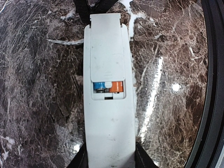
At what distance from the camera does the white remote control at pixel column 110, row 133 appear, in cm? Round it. 8 centimetres
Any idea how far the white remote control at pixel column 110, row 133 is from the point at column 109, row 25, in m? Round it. 0.08 metres
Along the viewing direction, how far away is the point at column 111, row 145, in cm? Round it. 8 centimetres
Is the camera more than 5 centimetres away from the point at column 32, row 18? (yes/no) yes
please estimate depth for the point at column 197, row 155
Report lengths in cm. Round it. 9 centimetres
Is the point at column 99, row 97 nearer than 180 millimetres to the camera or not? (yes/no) yes
